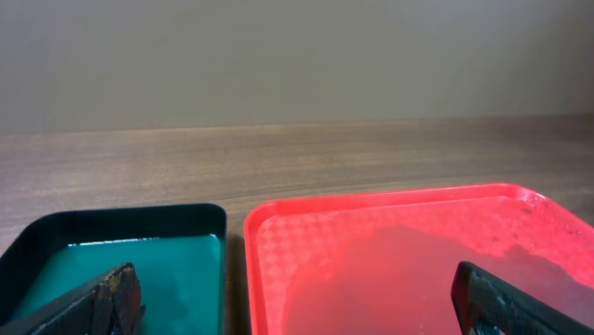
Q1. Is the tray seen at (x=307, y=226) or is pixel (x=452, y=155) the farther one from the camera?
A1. My answer is pixel (x=452, y=155).

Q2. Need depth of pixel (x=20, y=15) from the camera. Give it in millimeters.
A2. 443 millimeters or so.

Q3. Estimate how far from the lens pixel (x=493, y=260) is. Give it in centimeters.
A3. Its depth is about 33.7 centimeters.

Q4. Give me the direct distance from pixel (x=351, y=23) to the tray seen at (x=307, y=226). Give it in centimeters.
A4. 38.3 centimeters

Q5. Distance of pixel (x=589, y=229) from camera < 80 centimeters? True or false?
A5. True.

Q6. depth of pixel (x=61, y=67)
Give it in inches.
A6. 19.2 inches, roughly.

